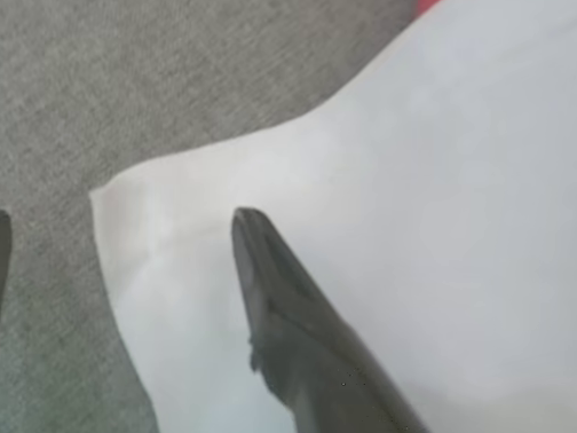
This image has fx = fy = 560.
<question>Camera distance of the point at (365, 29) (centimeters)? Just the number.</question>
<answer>14.1</answer>
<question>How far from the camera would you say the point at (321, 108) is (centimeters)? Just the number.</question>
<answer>13.3</answer>
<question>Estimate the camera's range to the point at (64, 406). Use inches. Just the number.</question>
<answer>4.1</answer>
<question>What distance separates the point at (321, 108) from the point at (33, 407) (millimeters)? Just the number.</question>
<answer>89</answer>
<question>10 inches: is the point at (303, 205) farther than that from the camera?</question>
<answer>nope</answer>
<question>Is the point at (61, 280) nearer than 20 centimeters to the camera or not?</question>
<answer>yep</answer>
